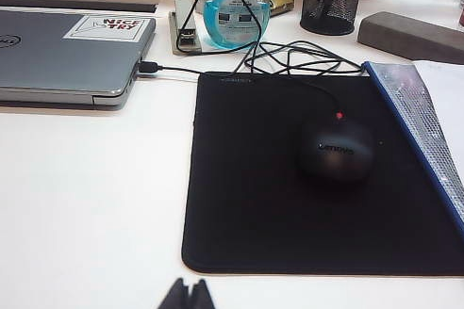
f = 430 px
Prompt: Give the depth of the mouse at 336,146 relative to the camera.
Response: 336 millimeters

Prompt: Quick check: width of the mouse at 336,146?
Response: 60 millimeters

